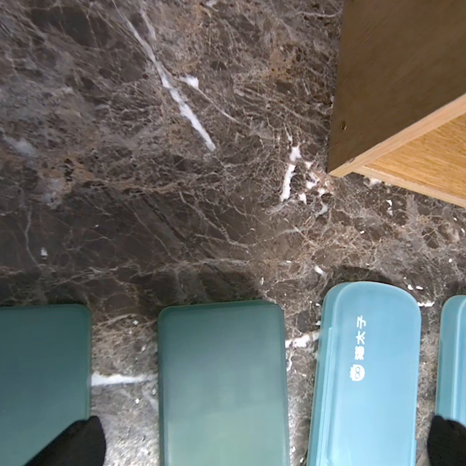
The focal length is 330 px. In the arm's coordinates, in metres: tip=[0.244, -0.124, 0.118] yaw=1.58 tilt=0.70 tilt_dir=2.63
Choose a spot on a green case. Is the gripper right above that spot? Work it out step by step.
Green case: pixel (223, 396)
Going straight down, the gripper lands at: (214, 375)
Gap right in the picture ≈ 0.004 m
Gap up in the picture ≈ -0.010 m
Picture right, in the arm's axes = (cos(yaw), sin(yaw)) = (cos(1.58), sin(1.58)) = (-0.009, 1.000)
Picture up, in the arm's axes = (-sin(yaw), cos(yaw)) = (-1.000, -0.009)
Move = gap right × picture right + gap up × picture up = 0.004 × (-0.009, 1.000) + (-0.010) × (-1.000, -0.009) = (0.010, 0.004) m
New position = tip + move = (0.244, -0.124) + (0.010, 0.004) = (0.254, -0.120) m
Distance to move = √(0.010² + 0.004²) = 0.011 m
Lined up (within 0.02 m)? 0.011 < 0.02, so yes
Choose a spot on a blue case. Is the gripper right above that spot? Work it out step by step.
Blue case: pixel (363, 421)
Going straight down, the gripper lands at: (214, 375)
Gap right in the picture ≈ 0.096 m
Gap up in the picture ≈ -0.036 m
Picture right, in the arm's axes = (cos(yaw), sin(yaw)) = (cos(1.58), sin(1.58)) = (-0.009, 1.000)
Picture up, in the arm's axes = (-sin(yaw), cos(yaw)) = (-1.000, -0.009)
Move = gap right × picture right + gap up × picture up = 0.096 × (-0.009, 1.000) + (-0.036) × (-1.000, -0.009) = (0.035, 0.096) m
New position = tip + move = (0.244, -0.124) + (0.035, 0.096) = (0.279, -0.028) m
Distance to move = √(0.035² + 0.096²) = 0.102 m
Lined up (within 0.02 m)? 0.102 ≥ 0.02, so no
